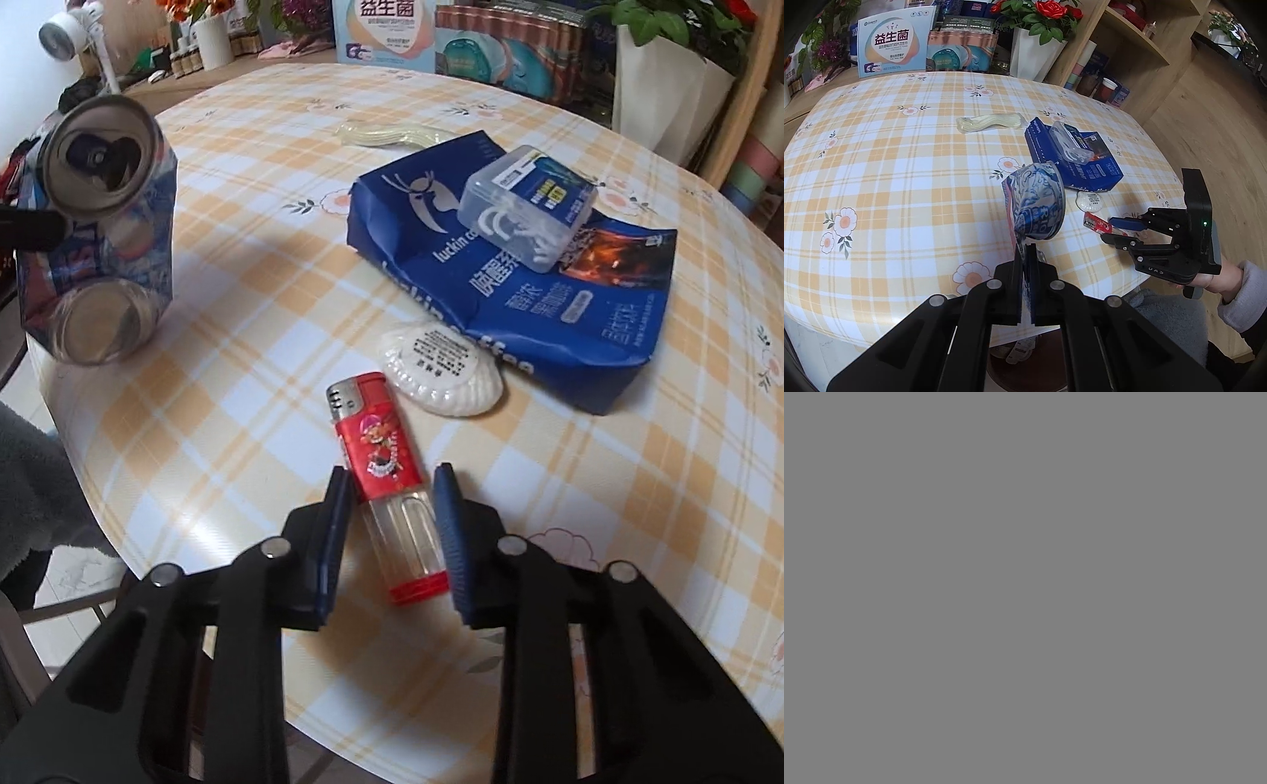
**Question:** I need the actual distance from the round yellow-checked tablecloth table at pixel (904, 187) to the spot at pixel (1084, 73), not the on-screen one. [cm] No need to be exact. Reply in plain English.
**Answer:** Taking depth into account, the round yellow-checked tablecloth table at pixel (904, 187) and the spot at pixel (1084, 73) are 75 centimetres apart.

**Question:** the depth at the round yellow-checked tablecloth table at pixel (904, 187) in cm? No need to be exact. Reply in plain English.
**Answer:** The camera is separated from the round yellow-checked tablecloth table at pixel (904, 187) by 20 centimetres.

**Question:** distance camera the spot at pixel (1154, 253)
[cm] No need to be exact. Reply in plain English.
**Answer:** Relative to the camera, the spot at pixel (1154, 253) sits at a depth of 18 centimetres.

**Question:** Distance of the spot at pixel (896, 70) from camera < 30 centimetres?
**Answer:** no

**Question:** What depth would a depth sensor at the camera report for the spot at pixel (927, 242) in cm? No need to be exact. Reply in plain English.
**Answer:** The camera sees the spot at pixel (927, 242) at a depth of 17 centimetres.

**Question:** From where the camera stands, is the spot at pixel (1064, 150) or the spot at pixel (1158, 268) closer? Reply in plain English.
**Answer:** Between the spot at pixel (1064, 150) and the spot at pixel (1158, 268), the one more in the foreground is the spot at pixel (1158, 268).

